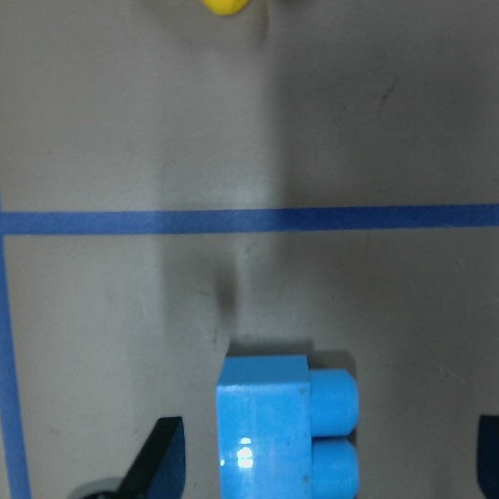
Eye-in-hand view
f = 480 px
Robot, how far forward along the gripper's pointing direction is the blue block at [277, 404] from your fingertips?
3.0 centimetres.
